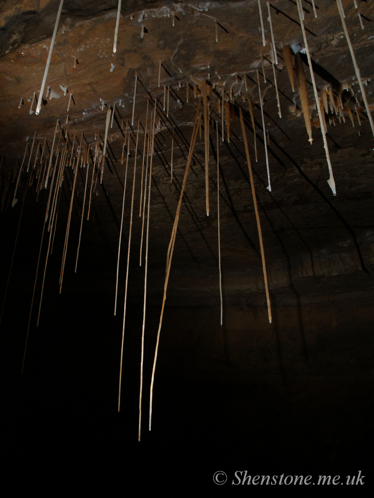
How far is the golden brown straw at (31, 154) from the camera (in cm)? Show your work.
Opposite edges: (35, 131), (27, 172)
Physical size ≈ 38.0 cm
Size in the image = √((35 − 27)² + (172 − 131)²) = 42 px
Focal length ≈ 290 px
Distance from the camera = focal length × physical size ÷ size in the image = 290 × 38.0 ÷ 42 = 262.4 cm
